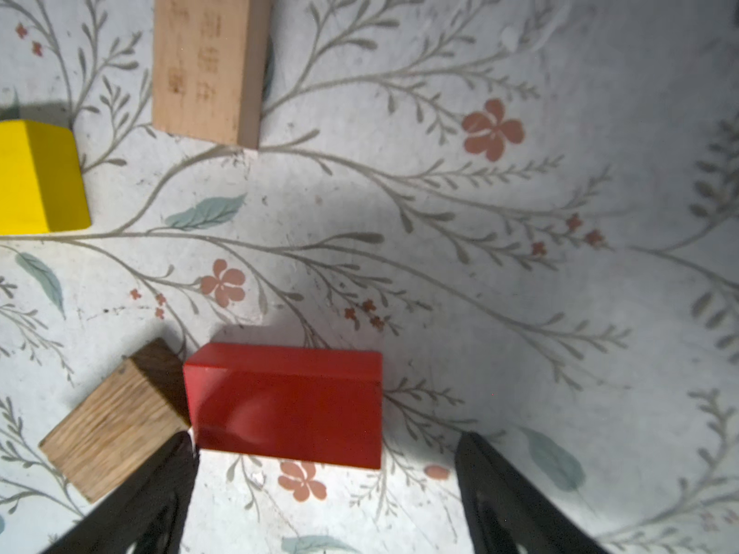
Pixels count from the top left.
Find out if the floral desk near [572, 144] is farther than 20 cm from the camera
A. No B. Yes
A
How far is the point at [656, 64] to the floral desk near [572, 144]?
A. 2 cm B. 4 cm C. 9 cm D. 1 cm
A
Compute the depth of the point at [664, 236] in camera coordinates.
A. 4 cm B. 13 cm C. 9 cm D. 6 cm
C
